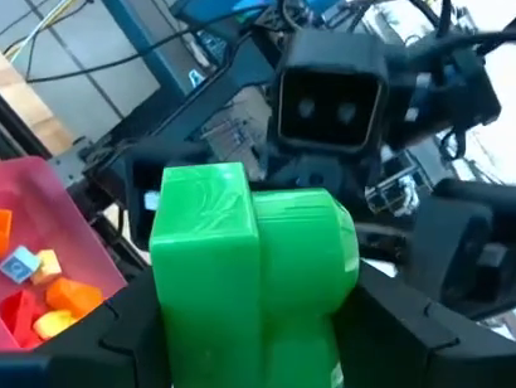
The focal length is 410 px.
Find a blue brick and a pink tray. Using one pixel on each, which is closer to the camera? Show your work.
Blue brick: at (19, 265), depth ~ 47.1 cm
Pink tray: at (16, 185), depth ~ 55.8 cm
Depths: 47.1 < 55.8
Answer: blue brick
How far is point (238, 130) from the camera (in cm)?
134.4
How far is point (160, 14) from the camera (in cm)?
105.1
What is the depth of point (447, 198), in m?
0.169
